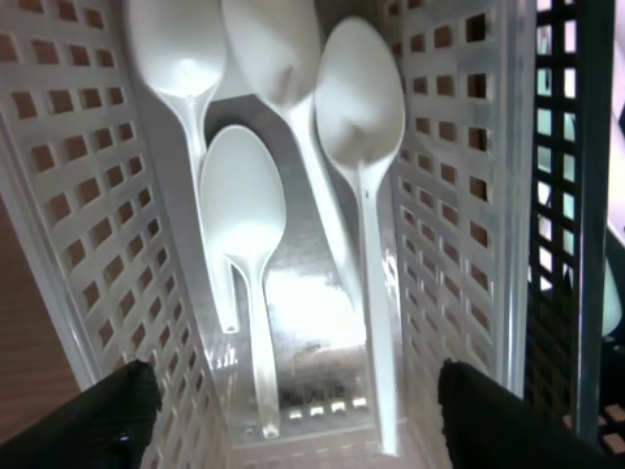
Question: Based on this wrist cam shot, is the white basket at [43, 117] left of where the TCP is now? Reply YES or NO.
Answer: YES

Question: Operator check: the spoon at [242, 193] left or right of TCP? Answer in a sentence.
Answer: For the spoon at [242, 193], it's left.

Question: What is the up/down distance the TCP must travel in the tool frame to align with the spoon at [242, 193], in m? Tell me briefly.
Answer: Target offset 0.008 metres up.

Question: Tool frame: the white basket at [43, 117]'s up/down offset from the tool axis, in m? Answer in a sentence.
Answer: The white basket at [43, 117] is 0.051 metres up.

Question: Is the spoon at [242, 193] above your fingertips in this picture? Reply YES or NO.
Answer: YES.

